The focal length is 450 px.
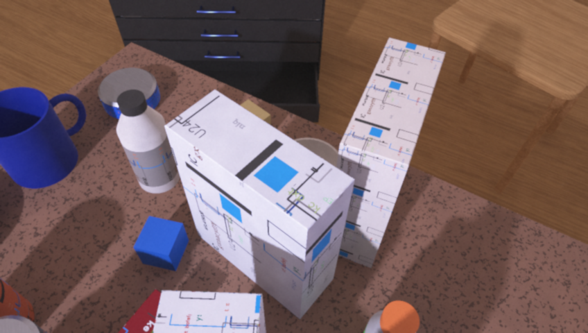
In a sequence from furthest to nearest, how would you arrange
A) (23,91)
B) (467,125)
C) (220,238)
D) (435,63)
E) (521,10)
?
(467,125)
(521,10)
(23,91)
(220,238)
(435,63)

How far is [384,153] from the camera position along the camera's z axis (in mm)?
379

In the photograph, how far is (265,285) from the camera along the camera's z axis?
0.497 metres

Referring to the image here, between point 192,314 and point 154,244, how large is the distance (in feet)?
0.681

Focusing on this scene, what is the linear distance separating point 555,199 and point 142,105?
4.730 ft

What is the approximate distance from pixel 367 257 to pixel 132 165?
30.5 cm

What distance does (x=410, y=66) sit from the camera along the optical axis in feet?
1.468

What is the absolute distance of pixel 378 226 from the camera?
458mm

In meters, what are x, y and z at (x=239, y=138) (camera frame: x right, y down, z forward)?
(-0.047, -0.024, 0.387)

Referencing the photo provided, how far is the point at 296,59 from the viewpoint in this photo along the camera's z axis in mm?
1711

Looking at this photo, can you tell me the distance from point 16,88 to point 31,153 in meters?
0.091

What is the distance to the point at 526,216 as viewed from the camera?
1440 mm

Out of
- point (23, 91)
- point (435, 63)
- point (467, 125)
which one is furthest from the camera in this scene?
point (467, 125)

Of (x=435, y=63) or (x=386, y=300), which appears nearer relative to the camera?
(x=435, y=63)

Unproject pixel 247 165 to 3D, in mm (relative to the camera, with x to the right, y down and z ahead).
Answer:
(-39, -1, 369)

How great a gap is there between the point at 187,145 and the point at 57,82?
165.9cm

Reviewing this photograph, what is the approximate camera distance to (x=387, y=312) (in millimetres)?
367

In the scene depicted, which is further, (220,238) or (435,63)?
(220,238)

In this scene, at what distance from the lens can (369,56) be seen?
190.9cm

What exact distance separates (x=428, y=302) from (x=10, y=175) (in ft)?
1.790

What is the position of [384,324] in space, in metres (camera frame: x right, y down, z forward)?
(0.073, 0.127, 0.361)

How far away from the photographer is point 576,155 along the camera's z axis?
1.597 metres
